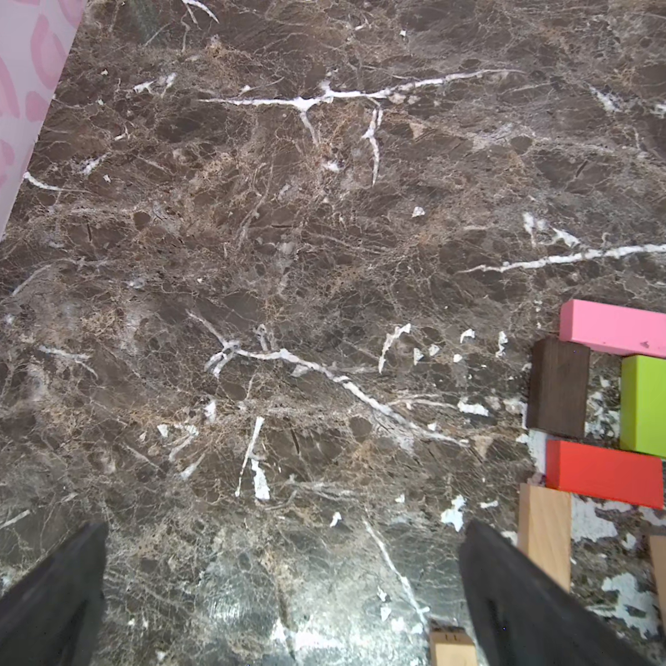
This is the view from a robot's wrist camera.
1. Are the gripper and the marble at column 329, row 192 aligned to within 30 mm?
no
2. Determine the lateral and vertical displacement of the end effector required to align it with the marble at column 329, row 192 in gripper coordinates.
1.6 in right; 1.7 in up
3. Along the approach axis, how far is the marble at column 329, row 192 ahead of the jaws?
about 10.8 in
